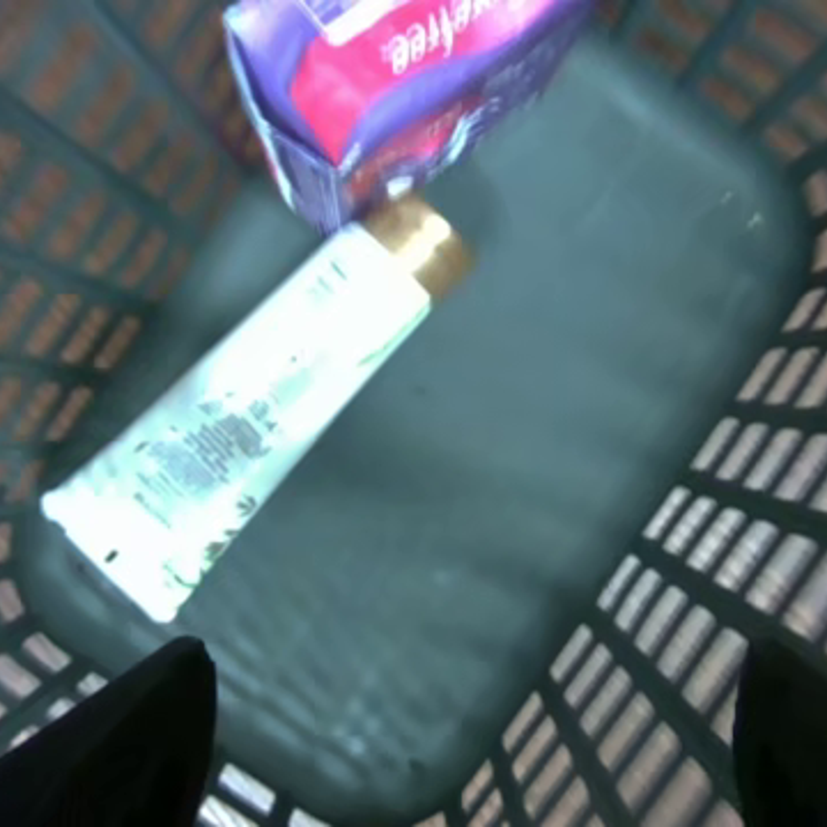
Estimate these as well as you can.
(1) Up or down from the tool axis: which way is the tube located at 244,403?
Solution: down
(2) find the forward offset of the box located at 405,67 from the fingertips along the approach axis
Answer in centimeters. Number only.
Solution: 16.6
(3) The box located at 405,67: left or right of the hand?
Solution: left
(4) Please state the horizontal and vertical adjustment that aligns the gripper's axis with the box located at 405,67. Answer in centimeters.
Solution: left by 1.7; up by 6.8
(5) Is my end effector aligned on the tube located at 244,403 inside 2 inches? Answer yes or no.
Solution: No.
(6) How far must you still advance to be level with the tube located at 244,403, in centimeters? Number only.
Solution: 20.0
